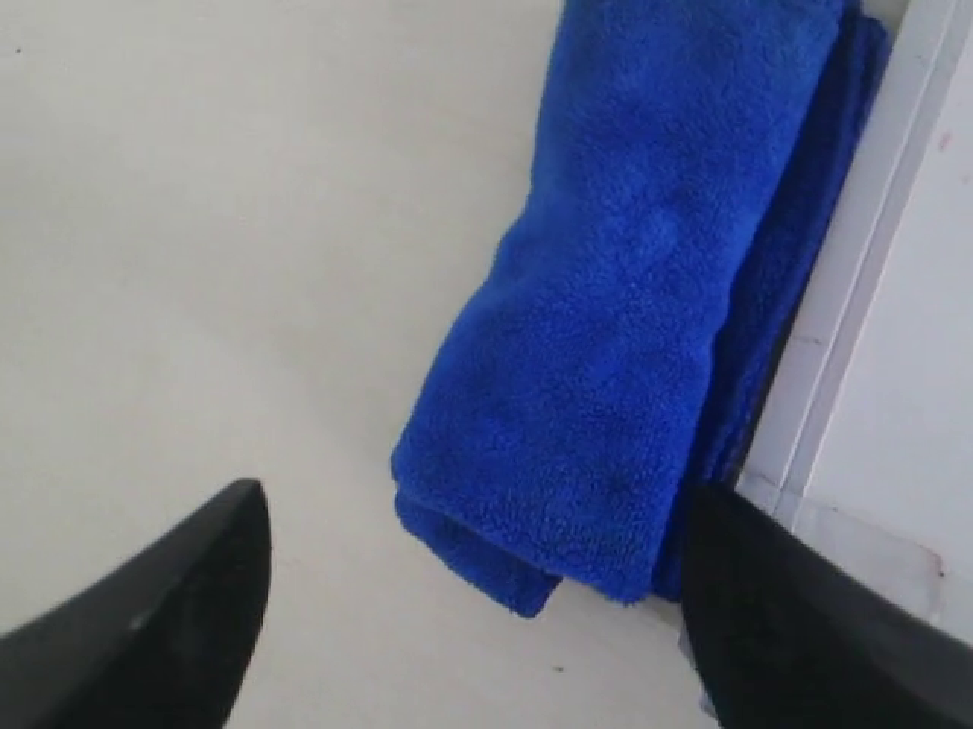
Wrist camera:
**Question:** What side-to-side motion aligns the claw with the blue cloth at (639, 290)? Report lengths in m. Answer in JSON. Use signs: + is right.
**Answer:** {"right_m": 0.034}

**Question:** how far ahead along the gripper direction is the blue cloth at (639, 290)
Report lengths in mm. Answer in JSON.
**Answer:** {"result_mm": 52}

